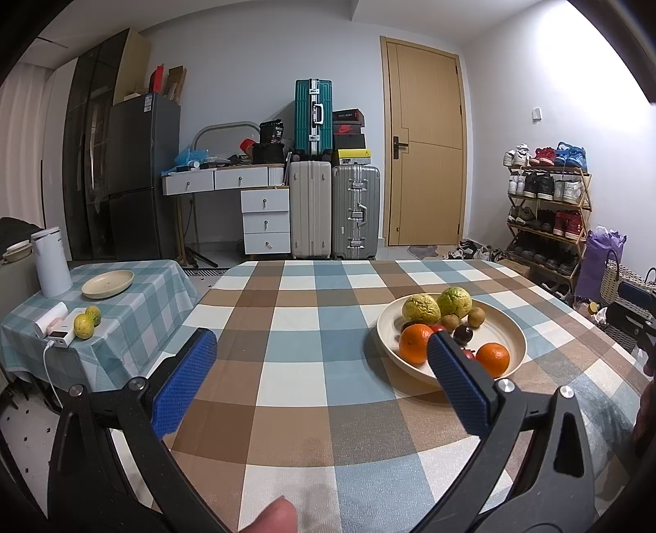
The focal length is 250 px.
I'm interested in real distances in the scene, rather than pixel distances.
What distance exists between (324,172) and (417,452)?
1713 mm

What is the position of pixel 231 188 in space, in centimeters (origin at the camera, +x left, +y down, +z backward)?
(63.3, -47.9, -165.2)

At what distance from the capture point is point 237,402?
19.8cm

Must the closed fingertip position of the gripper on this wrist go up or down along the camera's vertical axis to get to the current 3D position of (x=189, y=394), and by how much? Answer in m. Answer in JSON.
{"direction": "down", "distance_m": 0.017}

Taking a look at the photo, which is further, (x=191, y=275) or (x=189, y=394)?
(x=191, y=275)

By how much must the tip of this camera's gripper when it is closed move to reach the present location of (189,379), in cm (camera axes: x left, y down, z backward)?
(5.0, 1.2, 5.2)

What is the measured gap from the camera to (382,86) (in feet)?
6.377

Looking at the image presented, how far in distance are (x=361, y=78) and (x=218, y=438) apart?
8.410 feet

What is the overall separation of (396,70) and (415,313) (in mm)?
2557

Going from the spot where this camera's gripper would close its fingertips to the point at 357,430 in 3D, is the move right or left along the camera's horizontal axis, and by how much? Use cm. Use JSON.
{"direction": "right", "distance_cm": 3.0}

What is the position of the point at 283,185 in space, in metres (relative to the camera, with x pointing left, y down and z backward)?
(0.274, -0.513, -1.737)

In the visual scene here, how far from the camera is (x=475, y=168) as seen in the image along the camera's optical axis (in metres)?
2.173

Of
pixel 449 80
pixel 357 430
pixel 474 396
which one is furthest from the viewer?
pixel 449 80

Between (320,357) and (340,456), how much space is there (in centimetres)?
12.8

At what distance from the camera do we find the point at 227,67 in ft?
5.735

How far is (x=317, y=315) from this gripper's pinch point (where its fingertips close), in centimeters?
23.3

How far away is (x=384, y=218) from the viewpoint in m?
2.342

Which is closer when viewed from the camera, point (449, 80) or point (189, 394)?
point (189, 394)

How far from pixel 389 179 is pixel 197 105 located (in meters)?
1.962

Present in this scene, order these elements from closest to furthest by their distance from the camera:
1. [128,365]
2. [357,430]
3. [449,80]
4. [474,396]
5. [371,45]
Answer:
[474,396] → [357,430] → [128,365] → [371,45] → [449,80]

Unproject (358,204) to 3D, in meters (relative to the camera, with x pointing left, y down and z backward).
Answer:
(-0.261, -0.369, -1.748)

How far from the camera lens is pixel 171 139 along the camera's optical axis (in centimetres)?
172.9

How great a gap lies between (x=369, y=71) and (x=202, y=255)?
2.288 meters

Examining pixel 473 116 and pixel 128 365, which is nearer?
pixel 128 365

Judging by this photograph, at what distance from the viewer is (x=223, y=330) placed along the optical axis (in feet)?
1.021

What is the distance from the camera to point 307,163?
1659mm

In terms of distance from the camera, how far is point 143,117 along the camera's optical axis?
4.434ft
